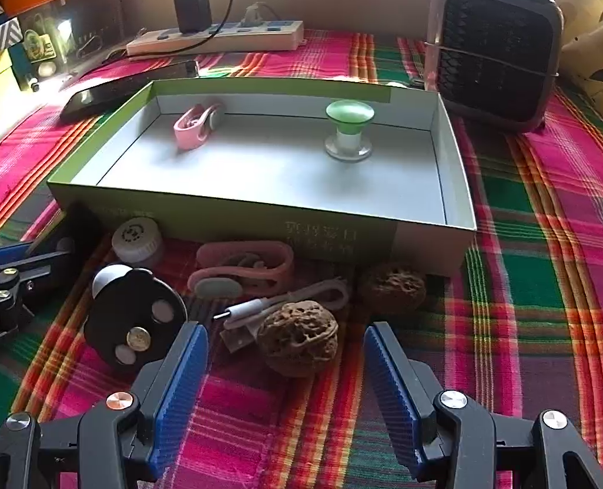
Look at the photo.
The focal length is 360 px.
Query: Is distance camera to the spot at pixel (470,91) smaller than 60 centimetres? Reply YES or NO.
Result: YES.
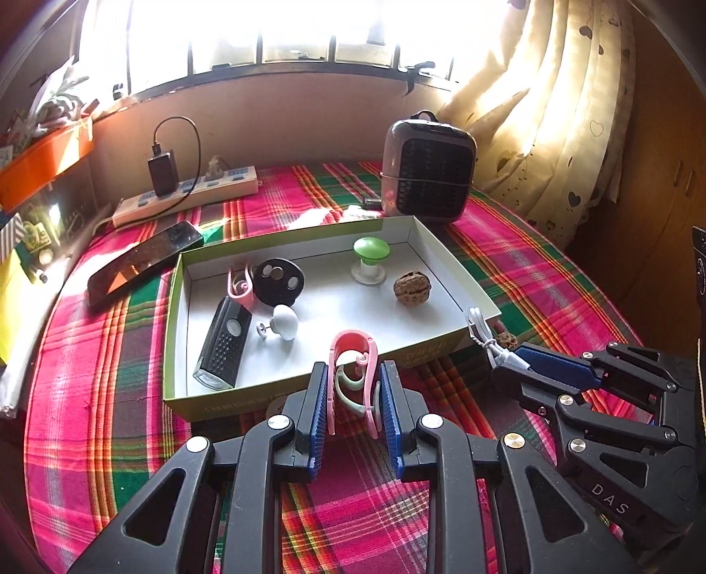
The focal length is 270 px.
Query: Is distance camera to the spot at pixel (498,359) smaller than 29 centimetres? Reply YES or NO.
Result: YES.
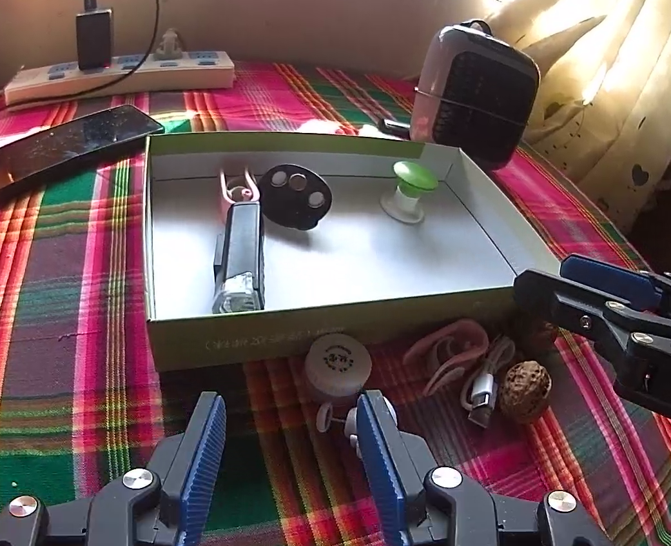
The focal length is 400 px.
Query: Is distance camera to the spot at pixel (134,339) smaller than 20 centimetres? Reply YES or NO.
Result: YES.
